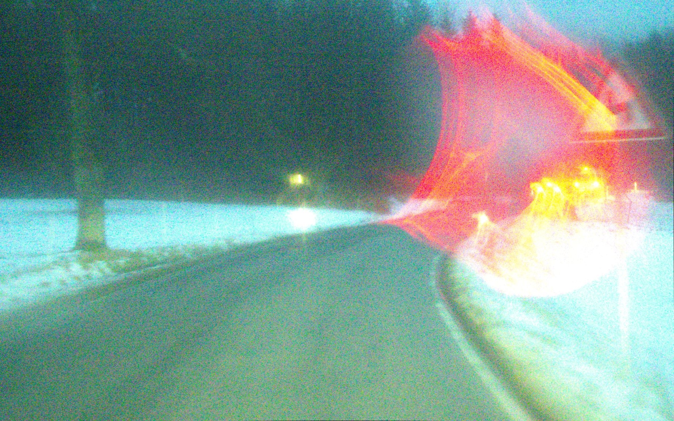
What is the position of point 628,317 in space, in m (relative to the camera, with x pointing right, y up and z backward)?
(4.31, -1.62, -17.60)

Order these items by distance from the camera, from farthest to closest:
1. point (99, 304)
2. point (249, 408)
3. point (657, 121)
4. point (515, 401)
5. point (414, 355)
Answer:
1. point (99, 304)
2. point (414, 355)
3. point (657, 121)
4. point (515, 401)
5. point (249, 408)

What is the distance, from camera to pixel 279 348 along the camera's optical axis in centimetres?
1188

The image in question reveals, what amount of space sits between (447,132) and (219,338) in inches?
156

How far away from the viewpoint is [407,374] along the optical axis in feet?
33.7

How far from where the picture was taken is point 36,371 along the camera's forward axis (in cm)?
1085

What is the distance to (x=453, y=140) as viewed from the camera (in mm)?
10105

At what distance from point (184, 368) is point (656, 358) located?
5131mm

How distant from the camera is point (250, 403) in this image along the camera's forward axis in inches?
344

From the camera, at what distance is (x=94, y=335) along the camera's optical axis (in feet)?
43.9

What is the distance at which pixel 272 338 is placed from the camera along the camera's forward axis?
12.6 meters

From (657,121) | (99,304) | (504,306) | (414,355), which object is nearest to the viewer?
(657,121)

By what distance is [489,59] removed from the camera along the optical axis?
10199 mm

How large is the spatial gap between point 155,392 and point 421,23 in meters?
3.67

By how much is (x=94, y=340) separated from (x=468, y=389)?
4708 mm

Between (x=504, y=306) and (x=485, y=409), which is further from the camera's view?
(x=504, y=306)

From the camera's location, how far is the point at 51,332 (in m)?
13.8

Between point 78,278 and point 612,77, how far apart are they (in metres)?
16.0

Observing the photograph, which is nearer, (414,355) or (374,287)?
(414,355)

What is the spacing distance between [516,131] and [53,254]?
20.9 metres

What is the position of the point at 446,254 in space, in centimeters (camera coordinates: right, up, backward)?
(94, -40, -1013)

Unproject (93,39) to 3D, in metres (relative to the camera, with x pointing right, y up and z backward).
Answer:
(-5.94, 4.09, -29.62)
